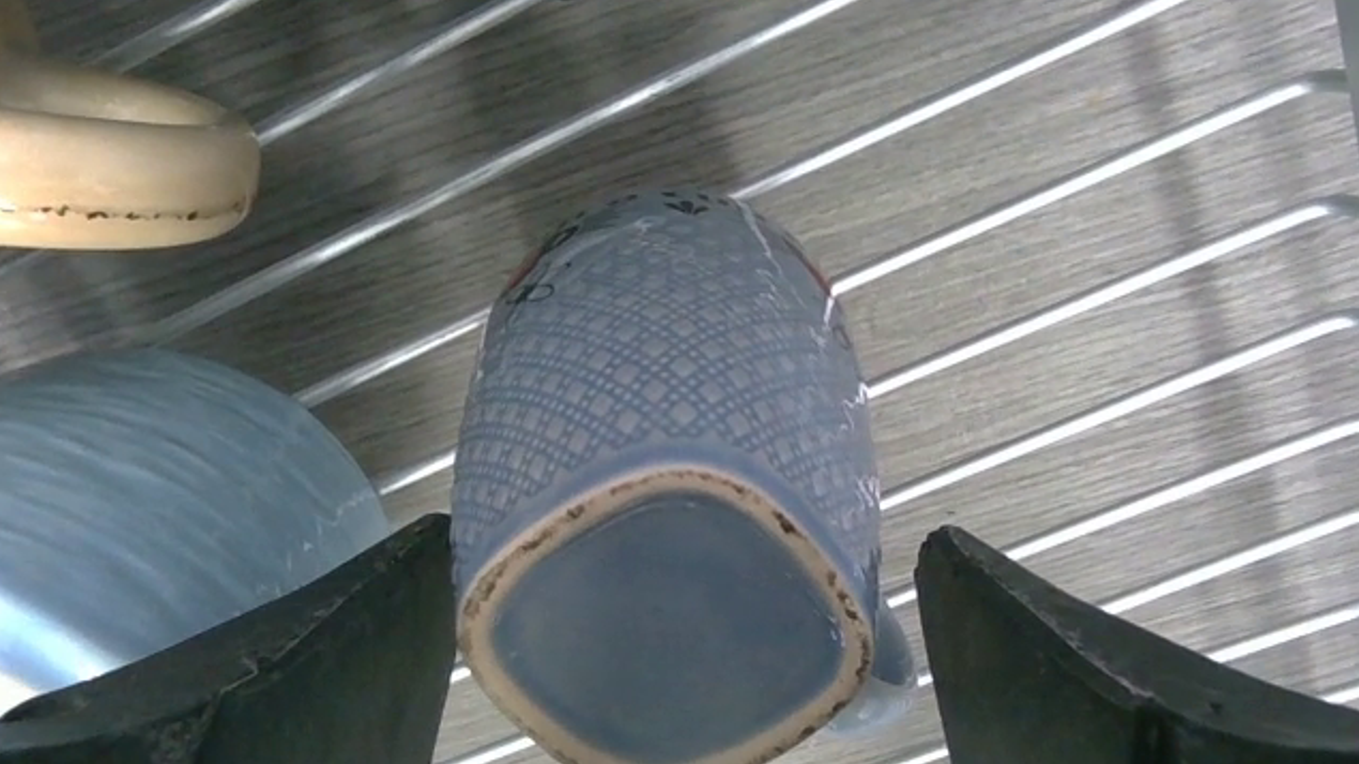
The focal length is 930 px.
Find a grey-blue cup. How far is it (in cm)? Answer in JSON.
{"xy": [666, 521], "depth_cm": 10.2}
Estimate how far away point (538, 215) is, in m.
0.214
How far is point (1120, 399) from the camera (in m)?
0.235
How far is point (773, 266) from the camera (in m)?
0.134
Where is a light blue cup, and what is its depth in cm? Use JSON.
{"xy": [67, 521], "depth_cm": 11.5}
